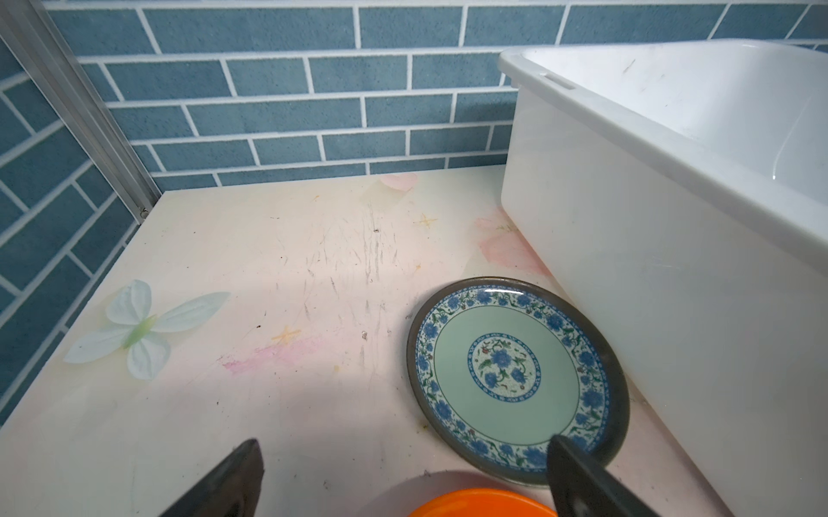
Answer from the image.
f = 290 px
* **left or right from the gripper to the small teal patterned plate @ x=509, y=371:** Right
* **approach-axis distance from the fingertips to the small teal patterned plate @ x=509, y=371:** 10.5 cm
